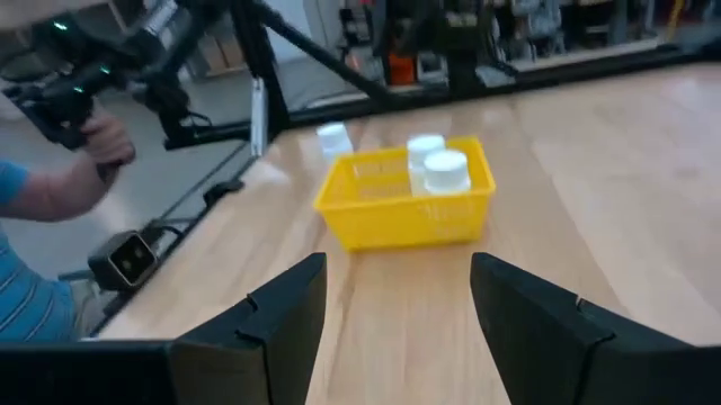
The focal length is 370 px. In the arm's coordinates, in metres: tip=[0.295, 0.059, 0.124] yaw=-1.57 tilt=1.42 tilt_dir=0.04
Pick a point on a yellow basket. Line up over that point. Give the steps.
Yellow basket: pixel (376, 217)
Spot straight below the gripper: below the picture
Error right in the picture ≈ -0.021 m
Error up in the picture ≈ 0.186 m
Picture right, in the arm's axes = (cos(yaw), sin(yaw)) = (cos(-1.57), sin(-1.57)) = (0.001, -1.000)
Picture up, in the arm's axes = (-sin(yaw), cos(yaw)) = (1.000, 0.001)
Move = error right · picture right + error up · picture up = -0.021 · (0.001, -1.000) + 0.186 · (1.000, 0.001) = (0.186, 0.021) m
Target = tip + move = (0.295, 0.059) + (0.186, 0.021) = (0.481, 0.080) m
Distance to move = √(0.186² + 0.021²) = 0.187 m
Lined up to begin with (within 0.02 m)? 0.187 ≥ 0.02, so no
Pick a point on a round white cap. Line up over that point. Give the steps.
Round white cap: pixel (424, 144)
Spot straight below the gripper: below the picture
Error right in the picture ≈ 0.034 m
Error up in the picture ≈ 0.244 m
Picture right, in the arm's axes = (cos(yaw), sin(yaw)) = (cos(-1.57), sin(-1.57)) = (0.001, -1.000)
Picture up, in the arm's axes = (-sin(yaw), cos(yaw)) = (1.000, 0.001)
Move = error right · picture right + error up · picture up = 0.034 · (0.001, -1.000) + 0.244 · (1.000, 0.001) = (0.244, -0.034) m
Target = tip + move = (0.295, 0.059) + (0.244, -0.034) = (0.539, 0.025) m
Distance to move = √(0.244² + (-0.034)²) = 0.246 m
Lined up to begin with (within 0.02 m)? 0.246 ≥ 0.02, so no
